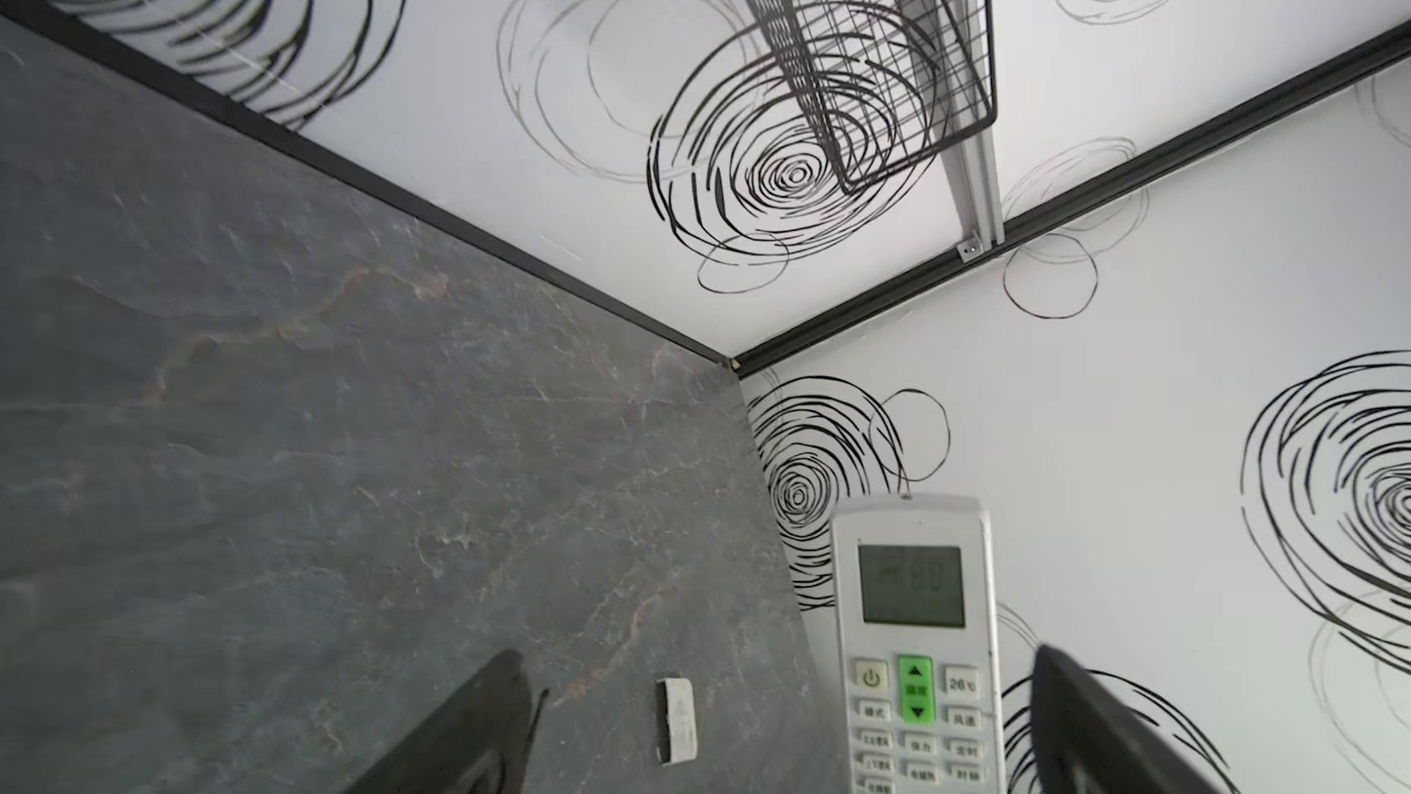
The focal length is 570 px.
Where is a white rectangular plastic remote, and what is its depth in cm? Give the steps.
Position in the image: (916, 600)
Edge pixels: (843, 678), (997, 669)
Size in the image = sqrt((997 - 843)**2 + (678 - 669)**2) = 154 px
Actual size ~ 5.3 cm
Distance = focal length * actual size / size in the image = 570 * 5.3 / 154 = 19.6 cm
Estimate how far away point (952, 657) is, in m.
0.19
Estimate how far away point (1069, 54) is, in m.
0.55
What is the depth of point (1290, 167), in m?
0.71
